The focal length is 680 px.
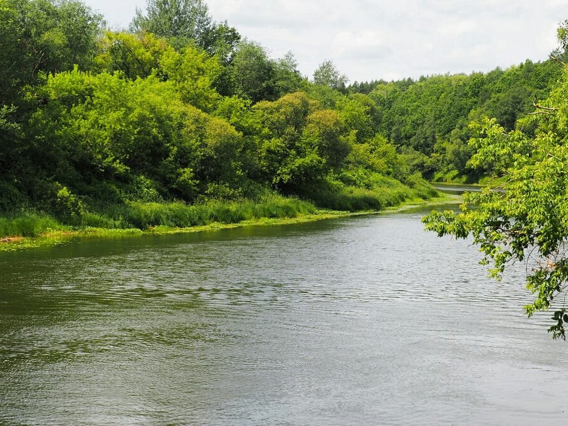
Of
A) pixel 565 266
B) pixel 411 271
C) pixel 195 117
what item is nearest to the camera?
pixel 565 266

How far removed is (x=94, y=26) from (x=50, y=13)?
224 inches

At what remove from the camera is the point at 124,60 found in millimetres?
67114

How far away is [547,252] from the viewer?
11.0 meters

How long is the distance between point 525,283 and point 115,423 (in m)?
17.5

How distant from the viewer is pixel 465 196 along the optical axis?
11.5 meters

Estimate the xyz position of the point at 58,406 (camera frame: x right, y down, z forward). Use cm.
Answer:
(-380, 325, 1145)

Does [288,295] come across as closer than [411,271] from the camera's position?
Yes

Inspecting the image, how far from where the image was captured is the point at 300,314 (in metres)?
18.9

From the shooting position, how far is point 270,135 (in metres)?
62.5

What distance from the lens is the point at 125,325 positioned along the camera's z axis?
57.0 ft

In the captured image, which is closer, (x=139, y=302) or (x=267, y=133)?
(x=139, y=302)

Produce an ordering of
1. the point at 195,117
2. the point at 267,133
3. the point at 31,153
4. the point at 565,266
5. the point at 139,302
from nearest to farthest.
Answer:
the point at 565,266
the point at 139,302
the point at 31,153
the point at 195,117
the point at 267,133

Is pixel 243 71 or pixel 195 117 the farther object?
pixel 243 71

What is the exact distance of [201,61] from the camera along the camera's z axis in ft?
225

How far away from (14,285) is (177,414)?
1331cm

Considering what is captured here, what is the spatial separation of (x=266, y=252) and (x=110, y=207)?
14.1m

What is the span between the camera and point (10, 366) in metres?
13.7

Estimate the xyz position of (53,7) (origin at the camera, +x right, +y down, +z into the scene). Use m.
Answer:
(-19.57, -17.45, 57.84)

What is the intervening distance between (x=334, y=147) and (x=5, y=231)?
121 ft

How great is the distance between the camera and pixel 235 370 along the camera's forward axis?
13.6 metres

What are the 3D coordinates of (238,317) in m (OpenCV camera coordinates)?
(-1.22, 2.82, 18.47)

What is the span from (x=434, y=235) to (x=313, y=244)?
8.84 metres
